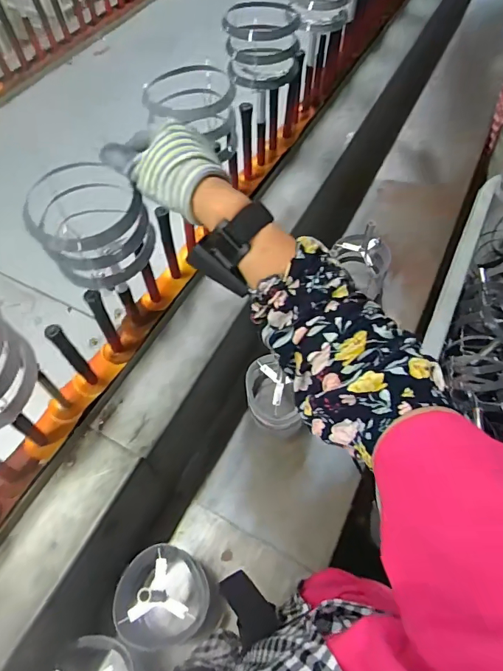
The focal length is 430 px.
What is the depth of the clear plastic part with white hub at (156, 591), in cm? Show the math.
Edges: (161, 544), (161, 649)
Actual span ≈ 14.2 cm
Span in the image = 649 - 544 = 105 px
Distance = focal length · actual span / span in the image = 430 · 14.2 / 105 = 58.2 cm
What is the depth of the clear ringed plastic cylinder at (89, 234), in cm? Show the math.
Edges: (50, 171), (135, 275)
Actual span ≈ 14.3 cm
Span in the image = √((135 - 50)² + (275 - 171)²) = 134 px
Distance = focal length · actual span / span in the image = 430 · 14.3 / 134 = 45.9 cm
